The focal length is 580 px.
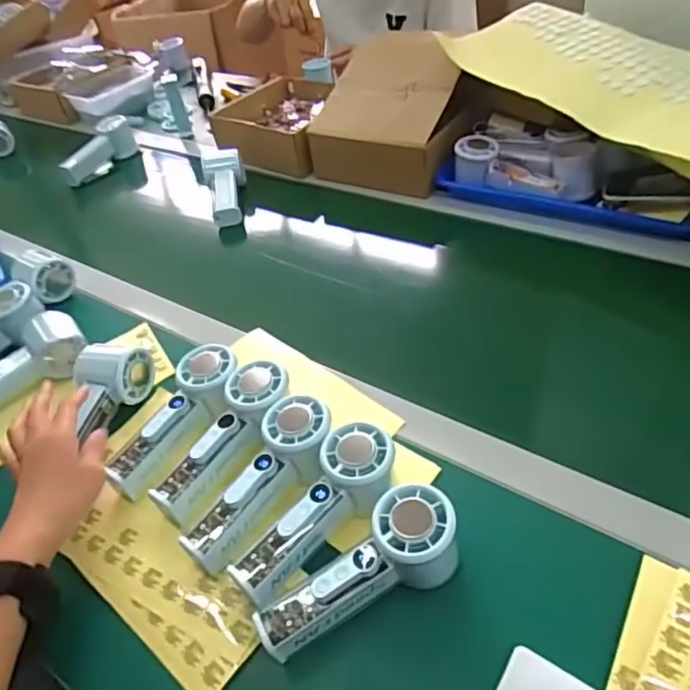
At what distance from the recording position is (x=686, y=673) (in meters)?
0.351

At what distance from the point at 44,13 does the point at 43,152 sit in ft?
1.060

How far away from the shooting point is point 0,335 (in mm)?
662

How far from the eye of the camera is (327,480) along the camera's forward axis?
0.440 m

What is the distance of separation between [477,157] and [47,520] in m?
0.621

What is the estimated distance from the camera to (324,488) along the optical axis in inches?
17.34

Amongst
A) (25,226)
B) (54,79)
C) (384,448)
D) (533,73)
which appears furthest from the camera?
(25,226)

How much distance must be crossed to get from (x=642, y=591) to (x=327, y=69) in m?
0.979

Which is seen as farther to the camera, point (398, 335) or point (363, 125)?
point (398, 335)

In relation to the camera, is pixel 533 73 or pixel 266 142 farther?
pixel 266 142

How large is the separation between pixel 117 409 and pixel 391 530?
1.039 feet

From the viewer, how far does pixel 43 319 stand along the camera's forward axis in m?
0.637

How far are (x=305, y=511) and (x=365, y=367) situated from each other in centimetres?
94.4

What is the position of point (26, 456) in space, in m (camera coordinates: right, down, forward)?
(-0.255, 0.090, 0.463)

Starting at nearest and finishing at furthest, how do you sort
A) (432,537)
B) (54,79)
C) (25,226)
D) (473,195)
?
(432,537) < (473,195) < (54,79) < (25,226)

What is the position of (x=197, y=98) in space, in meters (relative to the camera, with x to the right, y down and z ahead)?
(-0.295, -0.492, 1.156)

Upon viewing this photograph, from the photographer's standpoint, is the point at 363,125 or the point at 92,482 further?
the point at 363,125

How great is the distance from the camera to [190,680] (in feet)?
1.308

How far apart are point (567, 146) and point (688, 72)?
152 mm

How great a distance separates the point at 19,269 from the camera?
28.74 inches

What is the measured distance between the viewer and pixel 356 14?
124.6 cm

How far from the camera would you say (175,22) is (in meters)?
1.626

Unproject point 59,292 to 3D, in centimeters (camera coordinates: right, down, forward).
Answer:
(-36.4, -6.7, 73.6)
